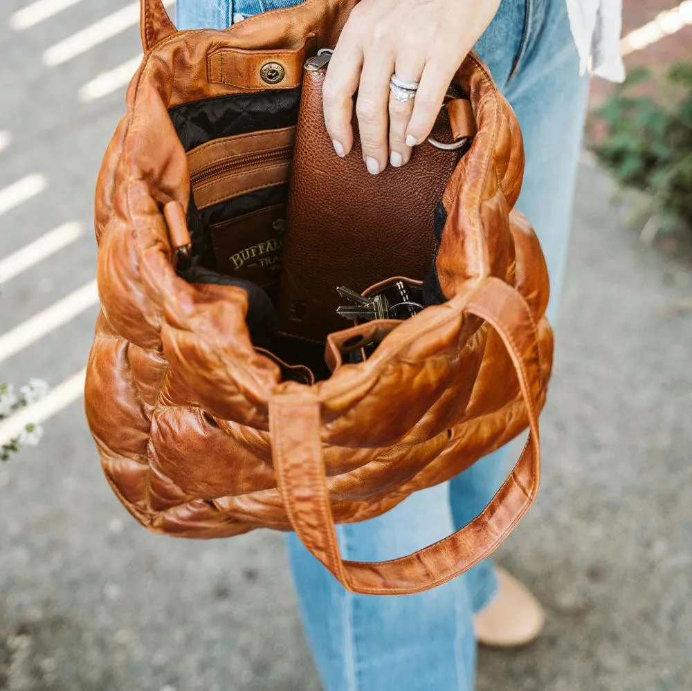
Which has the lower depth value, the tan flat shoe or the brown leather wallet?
the brown leather wallet
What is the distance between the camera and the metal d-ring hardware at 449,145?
82 cm
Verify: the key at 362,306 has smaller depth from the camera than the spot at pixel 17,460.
yes
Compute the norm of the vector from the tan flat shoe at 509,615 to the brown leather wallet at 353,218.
61 cm
